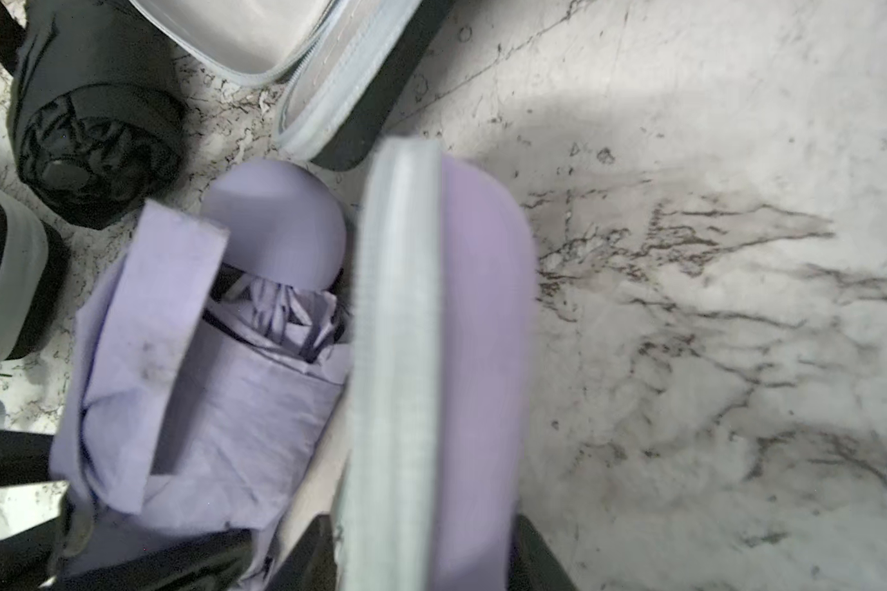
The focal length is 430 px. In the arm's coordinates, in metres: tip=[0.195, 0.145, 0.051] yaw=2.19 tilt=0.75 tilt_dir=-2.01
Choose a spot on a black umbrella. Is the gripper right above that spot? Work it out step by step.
Black umbrella: at (95, 118)
Where the gripper would land: (423, 544)
Offset right in the picture ≈ -0.142 m
Offset up in the picture ≈ 0.127 m
Picture right, in the arm's axes = (cos(yaw), sin(yaw)) = (cos(2.19), sin(2.19)) = (-0.580, 0.814)
Picture up, in the arm's axes = (-sin(yaw), cos(yaw)) = (-0.814, -0.580)
Move = offset right × picture right + offset up × picture up = -0.142 × (-0.580, 0.814) + 0.127 × (-0.814, -0.580) = (-0.021, -0.189) m
Goal = tip + move = (0.195, 0.145) + (-0.021, -0.189) = (0.174, -0.044) m
Distance to move = √((-0.021)² + (-0.189)²) = 0.190 m
Lined up (within 0.02 m)? 0.190 ≥ 0.02, so no
